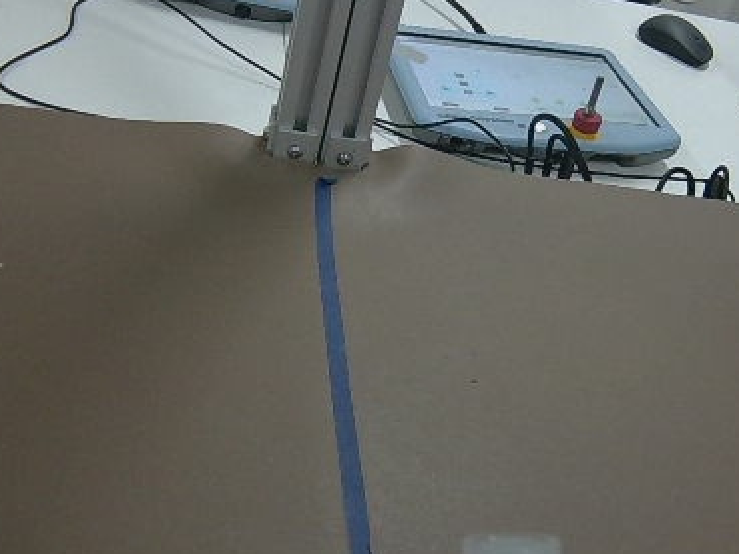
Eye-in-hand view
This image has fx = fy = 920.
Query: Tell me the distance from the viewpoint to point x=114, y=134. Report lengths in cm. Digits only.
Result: 59.6
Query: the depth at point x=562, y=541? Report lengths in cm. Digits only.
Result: 42.7
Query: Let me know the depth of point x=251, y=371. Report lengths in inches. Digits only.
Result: 18.4
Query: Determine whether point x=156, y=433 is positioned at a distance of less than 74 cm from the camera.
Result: yes
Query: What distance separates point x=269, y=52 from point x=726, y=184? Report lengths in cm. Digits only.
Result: 47.3
